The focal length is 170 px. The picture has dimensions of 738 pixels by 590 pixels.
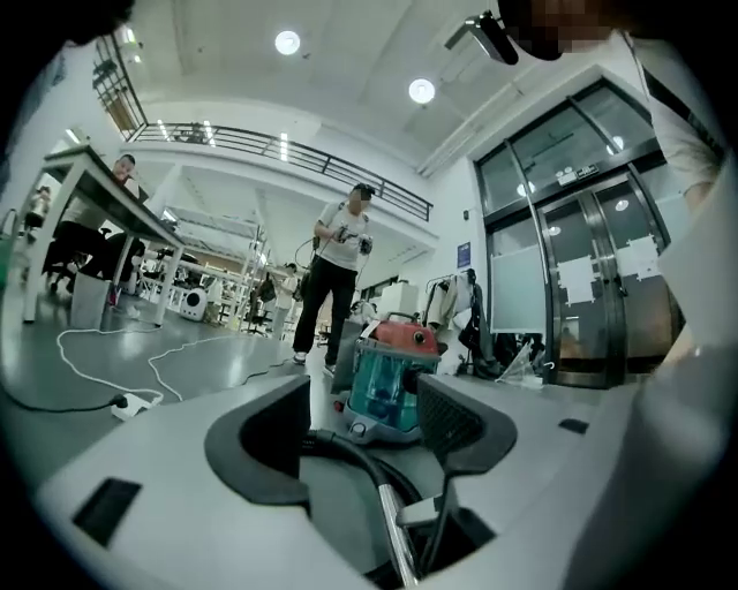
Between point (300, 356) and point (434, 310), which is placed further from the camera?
point (434, 310)

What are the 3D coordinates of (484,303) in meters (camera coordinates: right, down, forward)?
(1.900, 0.195, 2.511)

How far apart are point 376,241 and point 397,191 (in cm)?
129.9

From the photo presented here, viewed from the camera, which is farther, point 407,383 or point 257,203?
point 257,203

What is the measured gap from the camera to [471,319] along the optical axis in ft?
7.185

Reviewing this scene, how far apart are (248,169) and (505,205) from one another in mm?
4689

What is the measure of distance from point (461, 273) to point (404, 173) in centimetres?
323.6

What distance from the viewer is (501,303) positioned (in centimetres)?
240.2

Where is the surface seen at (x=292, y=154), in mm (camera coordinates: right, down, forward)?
(-1527, -2800, 2876)

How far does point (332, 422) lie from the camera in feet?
1.837

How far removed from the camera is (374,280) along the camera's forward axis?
6921 millimetres

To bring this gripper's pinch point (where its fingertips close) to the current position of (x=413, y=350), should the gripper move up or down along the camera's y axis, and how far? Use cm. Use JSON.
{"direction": "down", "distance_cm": 13.0}

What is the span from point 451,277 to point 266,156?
4121 millimetres

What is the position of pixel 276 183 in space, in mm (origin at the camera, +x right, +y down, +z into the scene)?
(-1535, -1827, 2487)

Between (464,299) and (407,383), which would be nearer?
(407,383)

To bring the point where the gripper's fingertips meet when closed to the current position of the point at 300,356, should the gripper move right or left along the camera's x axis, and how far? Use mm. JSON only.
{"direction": "left", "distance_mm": 574}

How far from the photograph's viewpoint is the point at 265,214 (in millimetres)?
3557

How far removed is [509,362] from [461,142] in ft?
15.274

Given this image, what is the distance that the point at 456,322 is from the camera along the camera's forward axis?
233.5 cm

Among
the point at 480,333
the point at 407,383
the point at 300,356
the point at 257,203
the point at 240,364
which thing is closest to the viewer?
the point at 407,383

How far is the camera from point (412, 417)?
46.3cm

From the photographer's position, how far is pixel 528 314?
1950mm

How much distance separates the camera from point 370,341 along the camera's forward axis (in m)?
0.582

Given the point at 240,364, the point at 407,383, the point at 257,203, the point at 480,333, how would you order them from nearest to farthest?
the point at 407,383 → the point at 240,364 → the point at 480,333 → the point at 257,203

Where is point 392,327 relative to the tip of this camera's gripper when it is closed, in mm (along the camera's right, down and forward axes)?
(78, 70, 471)

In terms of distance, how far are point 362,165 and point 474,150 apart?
8.609 ft

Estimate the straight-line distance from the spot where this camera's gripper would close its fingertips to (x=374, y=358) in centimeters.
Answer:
46.7
